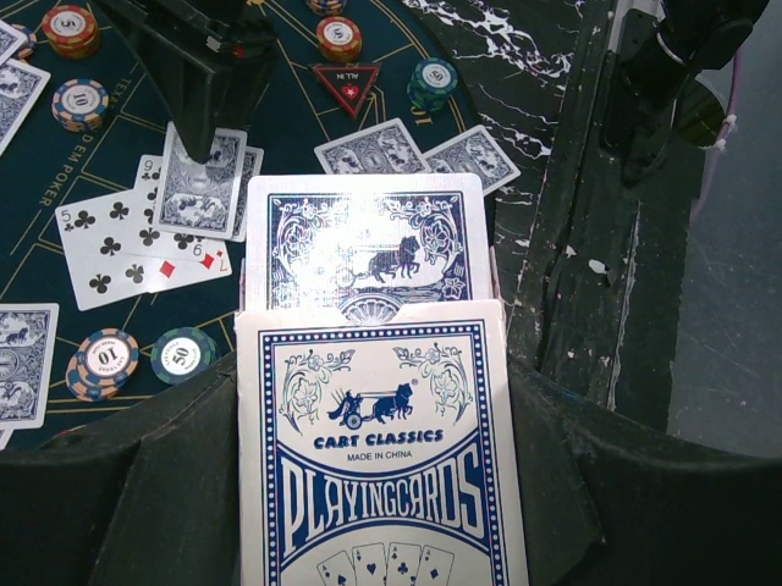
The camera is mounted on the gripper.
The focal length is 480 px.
With y measured downward from the top of the image, whose center has the higher y number, the striped poker chips at (x=108, y=364) or the blue-backed playing card at (x=356, y=243)? Answer: the striped poker chips
Which of the white-faced playing cards at (x=115, y=243) or the blue-backed playing card at (x=356, y=243) would come nearer the other if slid leftward in the camera's view? Answer: the blue-backed playing card
Is it true that the blue-backed playing card at (x=356, y=243) is closer to the camera than the white-faced playing cards at (x=115, y=243)? Answer: yes
To keep the striped poker chips at (x=108, y=364) in the shot while discarding one half, left or right, which half goes? Answer: right
If one arm comes in from the left edge of the photo and another from the right, which arm is nearer to the striped poker chips at (x=108, y=364), left or right? Answer: left
Would 'it's to the right of the blue-backed playing card at (x=356, y=243)' be a correct hint for locating the white-faced playing cards at (x=115, y=243) in this photo? Answer: no
